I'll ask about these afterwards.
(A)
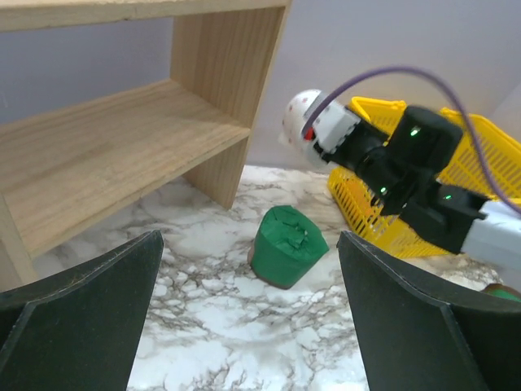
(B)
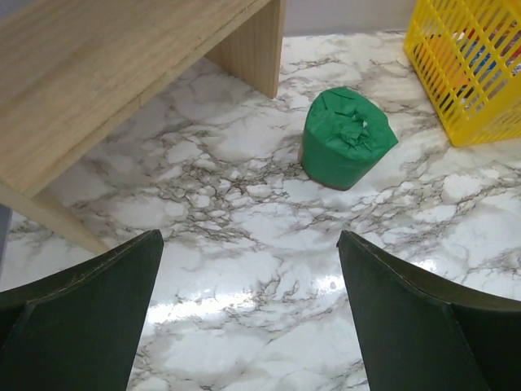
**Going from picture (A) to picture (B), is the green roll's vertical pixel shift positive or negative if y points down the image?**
negative

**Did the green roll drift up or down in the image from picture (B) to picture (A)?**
down

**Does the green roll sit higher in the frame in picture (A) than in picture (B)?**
no

